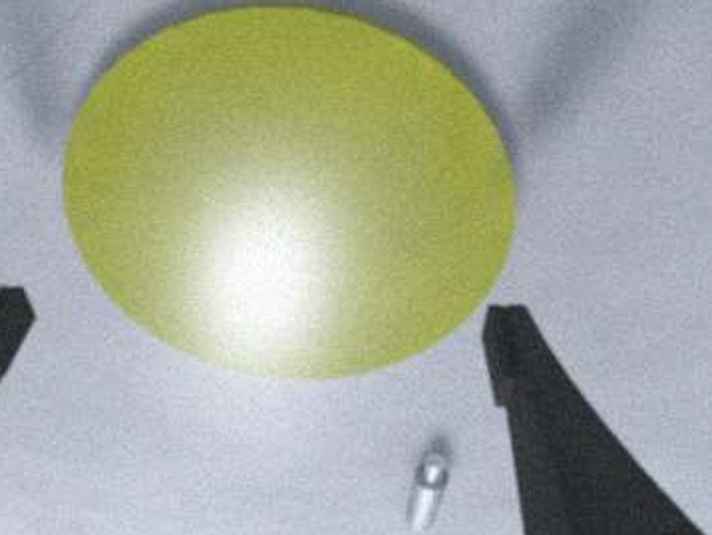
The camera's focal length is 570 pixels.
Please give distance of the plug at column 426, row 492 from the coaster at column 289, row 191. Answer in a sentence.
The real-world distance between the plug at column 426, row 492 and the coaster at column 289, row 191 is approximately 111 millimetres.
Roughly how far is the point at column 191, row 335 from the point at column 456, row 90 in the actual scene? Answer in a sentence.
distance from the point at column 191, row 335 to the point at column 456, row 90 is roughly 79 millimetres
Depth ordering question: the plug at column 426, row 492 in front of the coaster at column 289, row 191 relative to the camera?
No.
